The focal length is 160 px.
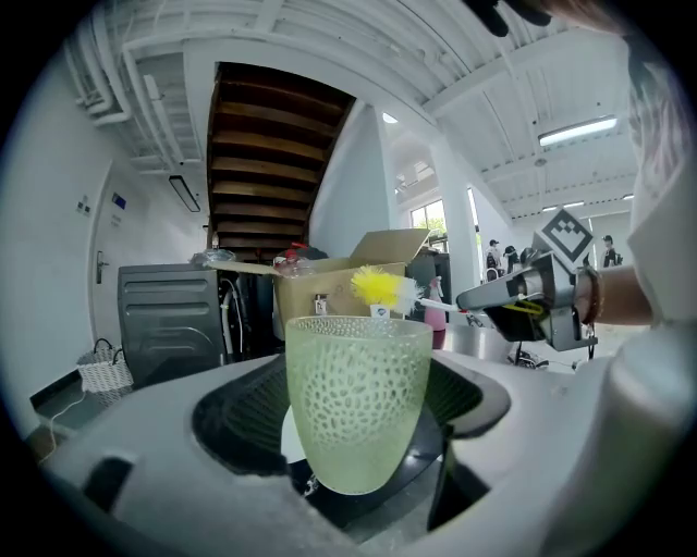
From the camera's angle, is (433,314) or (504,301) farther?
(433,314)

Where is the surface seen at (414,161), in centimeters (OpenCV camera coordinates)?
(105.7, -195.0, 239.6)

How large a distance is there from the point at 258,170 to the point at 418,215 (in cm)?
500.4

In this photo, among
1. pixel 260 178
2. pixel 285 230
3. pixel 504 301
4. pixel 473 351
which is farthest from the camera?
pixel 285 230

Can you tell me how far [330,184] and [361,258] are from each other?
1.222 m

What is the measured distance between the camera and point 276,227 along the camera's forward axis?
205.9cm

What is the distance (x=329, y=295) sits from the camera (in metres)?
0.581

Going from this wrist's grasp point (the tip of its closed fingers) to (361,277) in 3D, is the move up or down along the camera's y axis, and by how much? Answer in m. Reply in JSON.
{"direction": "up", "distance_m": 0.048}

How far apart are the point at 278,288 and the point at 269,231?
1770 mm

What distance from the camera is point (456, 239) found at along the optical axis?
1415 mm

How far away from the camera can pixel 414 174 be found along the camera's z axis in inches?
109.70

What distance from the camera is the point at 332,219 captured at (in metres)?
1.771

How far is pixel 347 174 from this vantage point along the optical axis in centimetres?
147.5

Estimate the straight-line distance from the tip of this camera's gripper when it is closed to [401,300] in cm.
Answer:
16.0

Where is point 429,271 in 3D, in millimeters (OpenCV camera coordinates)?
(728, -32, 1472)

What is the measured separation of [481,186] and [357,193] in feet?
8.322

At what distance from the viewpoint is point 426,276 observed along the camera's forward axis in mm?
1436

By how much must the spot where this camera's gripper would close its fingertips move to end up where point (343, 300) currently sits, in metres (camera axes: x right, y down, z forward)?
(-0.042, 0.044, 0.498)

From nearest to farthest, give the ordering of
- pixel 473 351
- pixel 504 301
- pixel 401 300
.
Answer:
pixel 504 301, pixel 401 300, pixel 473 351

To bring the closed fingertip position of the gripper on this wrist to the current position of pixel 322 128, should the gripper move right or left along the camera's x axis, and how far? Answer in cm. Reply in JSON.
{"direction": "left", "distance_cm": 30.3}

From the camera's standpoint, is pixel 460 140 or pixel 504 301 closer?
pixel 504 301

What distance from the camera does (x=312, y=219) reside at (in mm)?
2306

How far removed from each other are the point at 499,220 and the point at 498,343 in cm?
490.5

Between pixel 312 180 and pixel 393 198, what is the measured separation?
111.1 cm

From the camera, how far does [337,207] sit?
1.681 m

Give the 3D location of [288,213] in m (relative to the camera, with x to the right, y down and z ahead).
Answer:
(-0.832, -0.789, 1.965)

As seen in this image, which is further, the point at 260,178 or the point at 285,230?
the point at 285,230
